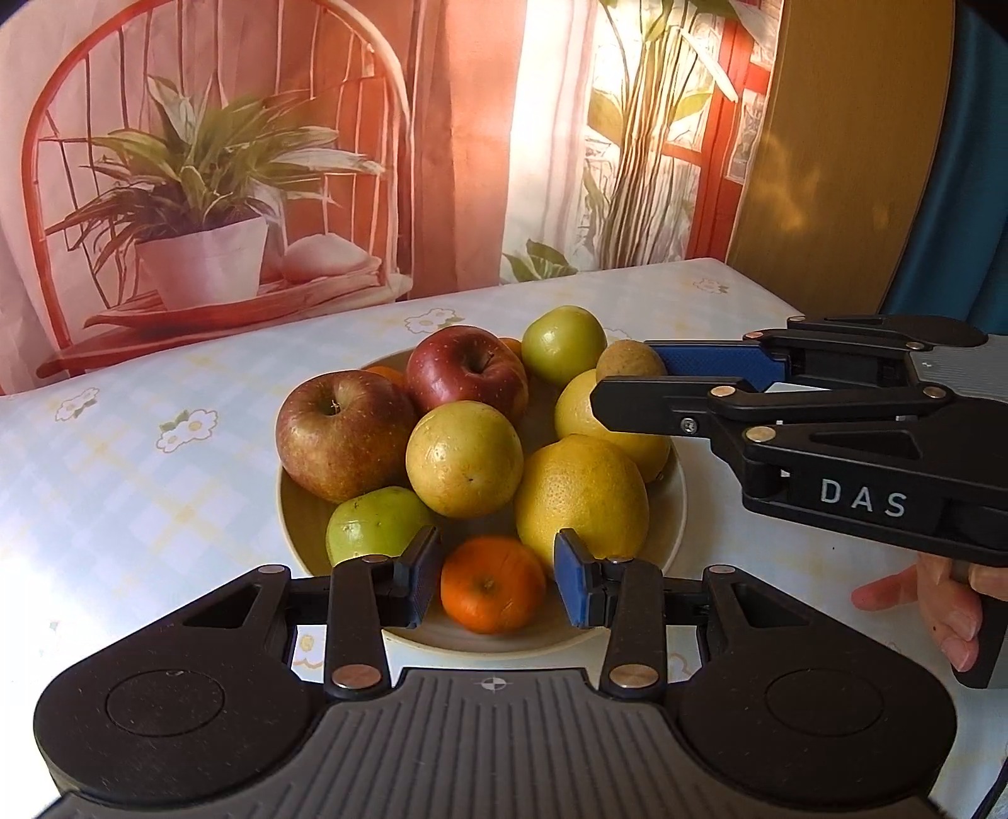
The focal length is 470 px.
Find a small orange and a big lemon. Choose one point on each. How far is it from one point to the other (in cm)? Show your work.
Small orange: at (492, 583), depth ~ 16.1 cm
Big lemon: at (583, 497), depth ~ 17.1 cm
Gap in the image plane ~ 4.4 cm
Depth gap = 17.1 - 16.1 = 1.0 cm
Straight-line distance = sqrt(gap in the image plane**2 + depth gap**2) = sqrt(4.4**2 + 1.0**2) = 4.5 cm
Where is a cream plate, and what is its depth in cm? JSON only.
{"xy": [676, 504], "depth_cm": 20.8}
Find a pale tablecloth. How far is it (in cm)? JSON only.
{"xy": [157, 479], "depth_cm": 22.5}
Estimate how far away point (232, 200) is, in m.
0.35
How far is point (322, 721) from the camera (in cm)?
4.8
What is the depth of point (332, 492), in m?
0.19
